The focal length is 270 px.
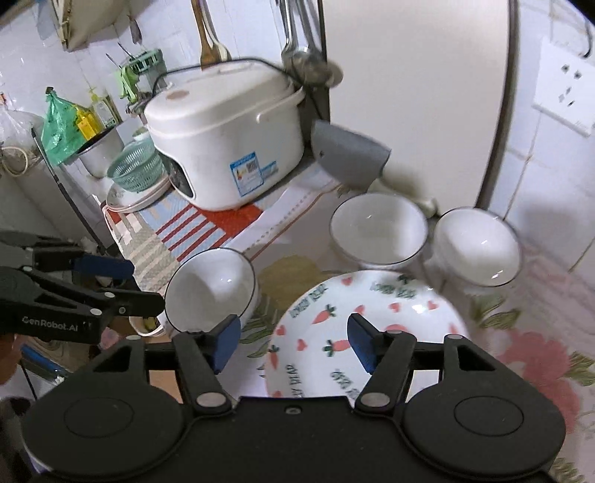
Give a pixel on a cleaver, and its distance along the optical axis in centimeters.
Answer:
(350, 156), 42.5 centimeters

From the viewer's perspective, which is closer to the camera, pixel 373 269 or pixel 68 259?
pixel 68 259

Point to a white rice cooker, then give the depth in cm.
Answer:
(231, 133), 35.4 cm

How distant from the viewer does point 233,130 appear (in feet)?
1.156

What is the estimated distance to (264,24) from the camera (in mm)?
392

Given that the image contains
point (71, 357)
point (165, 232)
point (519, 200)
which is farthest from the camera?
point (71, 357)

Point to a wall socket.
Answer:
[567,93]

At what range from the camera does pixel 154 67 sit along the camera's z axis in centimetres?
74.8

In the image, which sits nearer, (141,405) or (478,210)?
(141,405)

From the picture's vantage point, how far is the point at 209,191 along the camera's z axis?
415 millimetres

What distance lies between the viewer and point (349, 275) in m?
0.293

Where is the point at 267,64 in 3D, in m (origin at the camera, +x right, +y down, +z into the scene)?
(-0.038, -0.288, 0.340)

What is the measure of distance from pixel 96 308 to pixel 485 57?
411 mm

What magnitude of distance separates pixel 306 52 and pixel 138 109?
2.067ft

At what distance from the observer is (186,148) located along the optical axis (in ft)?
1.147

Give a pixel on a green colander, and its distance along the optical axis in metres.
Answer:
[136,167], 0.500 metres

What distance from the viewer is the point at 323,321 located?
0.955 feet

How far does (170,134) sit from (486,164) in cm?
42.8

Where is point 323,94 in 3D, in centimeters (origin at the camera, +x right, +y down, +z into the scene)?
(5.1, -26.9, 39.9)

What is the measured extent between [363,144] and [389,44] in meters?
0.167

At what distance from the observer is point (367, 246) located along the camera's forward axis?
14.00 inches
